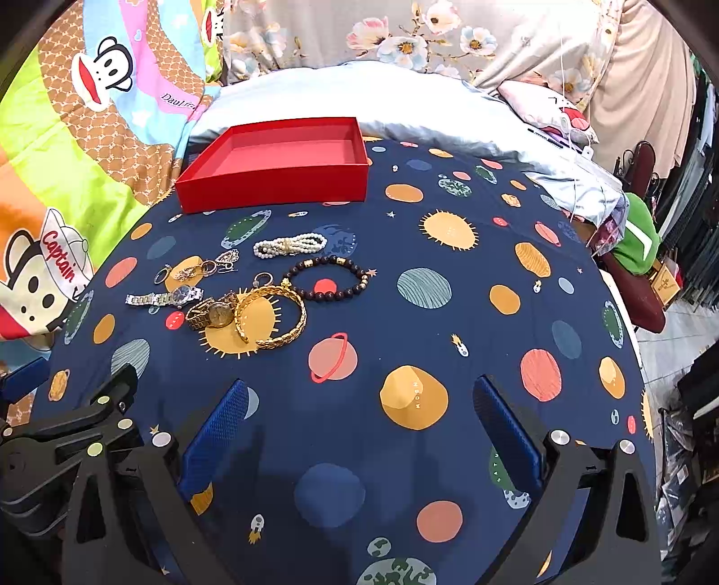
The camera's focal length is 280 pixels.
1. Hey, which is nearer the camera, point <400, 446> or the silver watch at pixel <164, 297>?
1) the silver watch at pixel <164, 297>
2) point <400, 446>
2) point <400, 446>
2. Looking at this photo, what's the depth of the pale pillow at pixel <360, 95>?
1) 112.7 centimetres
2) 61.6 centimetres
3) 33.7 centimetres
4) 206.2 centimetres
2) 61.6 centimetres
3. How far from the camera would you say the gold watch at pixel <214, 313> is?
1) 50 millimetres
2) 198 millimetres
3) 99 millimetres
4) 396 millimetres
2) 198 millimetres
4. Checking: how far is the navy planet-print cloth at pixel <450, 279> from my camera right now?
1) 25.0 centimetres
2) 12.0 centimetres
1) 25.0 centimetres
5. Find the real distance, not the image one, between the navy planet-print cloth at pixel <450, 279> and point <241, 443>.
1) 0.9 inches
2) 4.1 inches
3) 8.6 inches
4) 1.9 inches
3) 8.6 inches
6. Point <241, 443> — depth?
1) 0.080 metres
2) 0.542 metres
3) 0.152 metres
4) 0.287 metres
3) 0.152 metres
